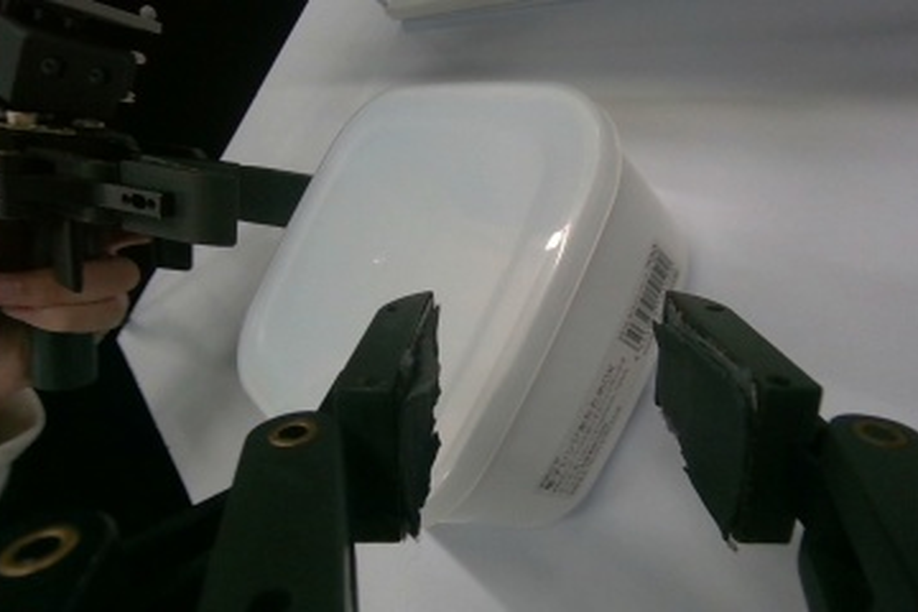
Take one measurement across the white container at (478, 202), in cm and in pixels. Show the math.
True size ~ 12.9 cm
Edge pixels: (304, 201), (643, 384)
Apparent size = sqrt((643 - 304)**2 + (384 - 201)**2) = 385 px
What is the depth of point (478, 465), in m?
0.123
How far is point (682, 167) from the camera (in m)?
0.184
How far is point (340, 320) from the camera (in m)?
0.159
